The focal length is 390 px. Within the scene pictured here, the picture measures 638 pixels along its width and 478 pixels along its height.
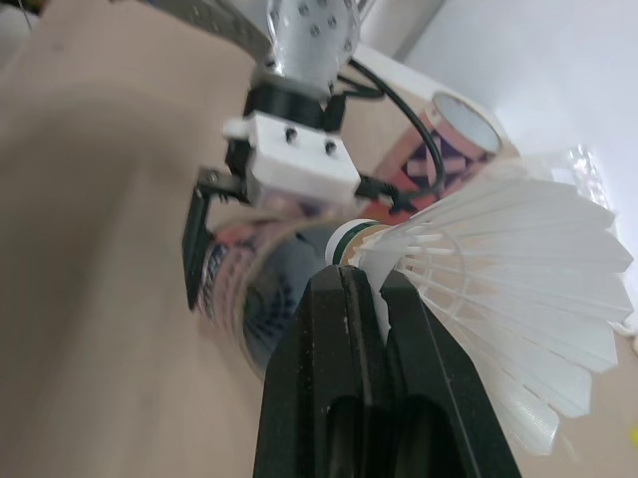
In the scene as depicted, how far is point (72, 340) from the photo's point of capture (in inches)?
8.23

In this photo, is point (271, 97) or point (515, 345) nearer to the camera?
point (515, 345)

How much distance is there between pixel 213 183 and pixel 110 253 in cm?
9.0

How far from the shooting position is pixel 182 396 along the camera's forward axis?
219mm

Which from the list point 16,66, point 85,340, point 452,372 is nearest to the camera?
point 452,372

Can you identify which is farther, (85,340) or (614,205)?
(614,205)

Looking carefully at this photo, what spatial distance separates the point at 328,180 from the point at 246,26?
0.113m

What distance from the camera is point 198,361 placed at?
0.768ft

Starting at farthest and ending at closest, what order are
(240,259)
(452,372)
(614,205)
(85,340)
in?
(614,205) → (85,340) → (240,259) → (452,372)

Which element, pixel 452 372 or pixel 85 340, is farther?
pixel 85 340

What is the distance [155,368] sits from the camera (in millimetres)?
220

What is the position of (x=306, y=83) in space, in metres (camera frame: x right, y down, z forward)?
(-0.008, -0.085, 0.211)

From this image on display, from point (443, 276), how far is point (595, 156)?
0.681 metres

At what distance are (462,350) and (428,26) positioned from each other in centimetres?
123.8

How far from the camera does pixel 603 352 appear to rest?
0.330 feet

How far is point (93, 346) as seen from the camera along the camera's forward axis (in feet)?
0.695

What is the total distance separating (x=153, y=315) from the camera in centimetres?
23.7

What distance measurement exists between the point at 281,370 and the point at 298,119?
0.177m

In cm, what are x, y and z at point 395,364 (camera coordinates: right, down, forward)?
(1.2, 2.0, 6.1)

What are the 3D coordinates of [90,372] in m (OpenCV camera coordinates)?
(-0.121, 0.070, 0.204)

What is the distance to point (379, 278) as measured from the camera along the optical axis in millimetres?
81

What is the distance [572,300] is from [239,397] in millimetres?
192

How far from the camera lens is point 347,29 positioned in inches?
8.65
